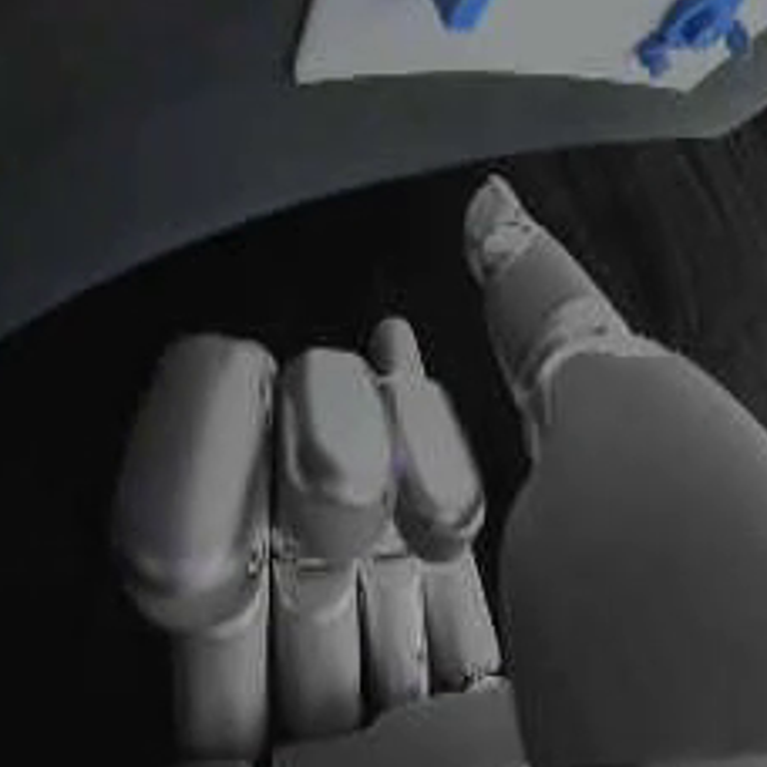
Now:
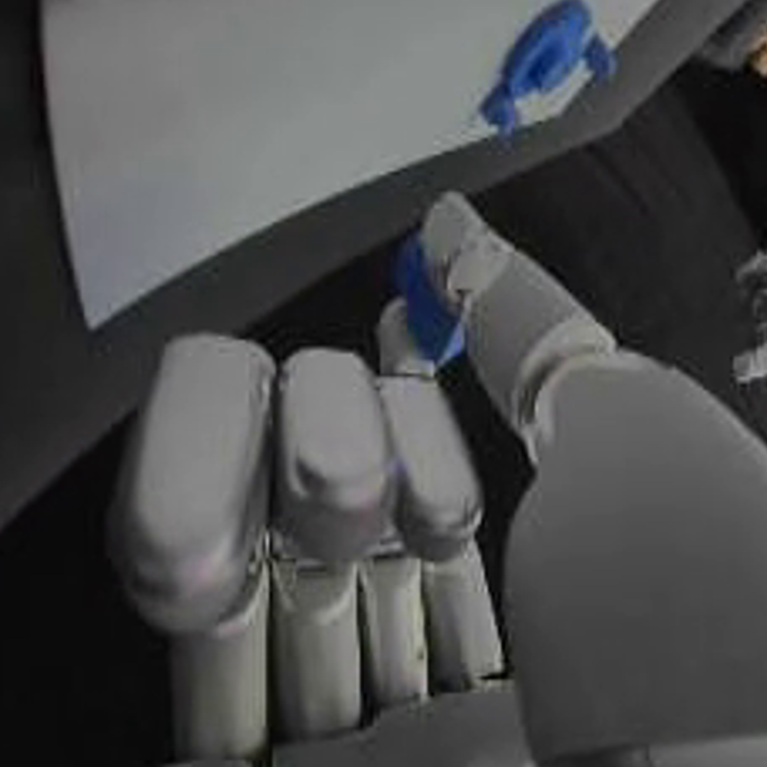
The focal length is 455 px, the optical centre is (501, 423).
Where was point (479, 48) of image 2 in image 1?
out of view
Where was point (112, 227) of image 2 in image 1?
out of view
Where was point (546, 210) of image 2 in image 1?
[643, 200]
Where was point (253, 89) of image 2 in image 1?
out of view
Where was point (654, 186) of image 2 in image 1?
[745, 211]
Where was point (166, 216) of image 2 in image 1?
[406, 4]
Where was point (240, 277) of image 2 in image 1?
[415, 113]
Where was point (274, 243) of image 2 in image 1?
[451, 95]
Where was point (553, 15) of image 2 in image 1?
out of view
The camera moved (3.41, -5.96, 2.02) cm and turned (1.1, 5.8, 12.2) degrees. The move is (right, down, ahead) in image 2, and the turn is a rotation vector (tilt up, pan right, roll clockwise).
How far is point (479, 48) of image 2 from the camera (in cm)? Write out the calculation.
Same point in image 1: out of view, so can't triangulate
Depth ≈ 19.1 cm
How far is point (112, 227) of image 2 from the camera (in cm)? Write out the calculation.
Same point in image 1: out of view, so can't triangulate
Depth ≈ 10.2 cm
